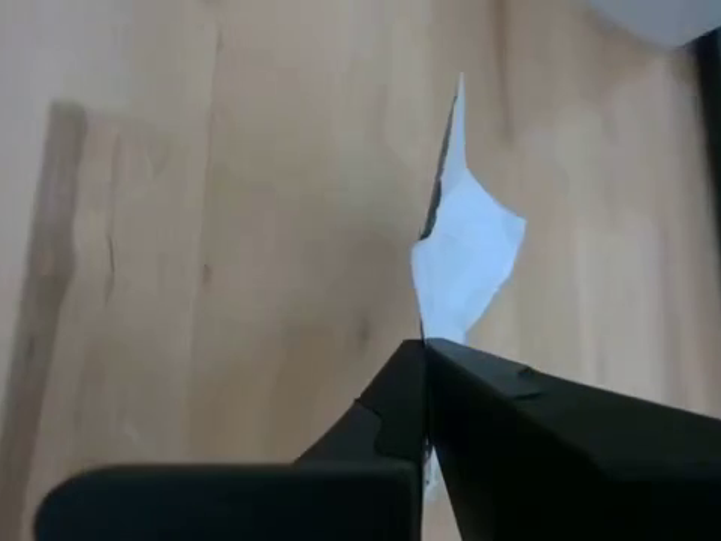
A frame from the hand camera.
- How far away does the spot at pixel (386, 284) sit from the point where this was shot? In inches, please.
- Approximately 7 in
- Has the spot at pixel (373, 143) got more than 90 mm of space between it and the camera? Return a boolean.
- True
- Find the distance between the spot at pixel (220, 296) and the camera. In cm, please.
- Approximately 15 cm
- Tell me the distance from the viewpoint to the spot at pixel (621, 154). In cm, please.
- Approximately 27 cm
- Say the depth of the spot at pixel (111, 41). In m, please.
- Approximately 0.15 m
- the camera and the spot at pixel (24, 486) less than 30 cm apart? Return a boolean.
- True
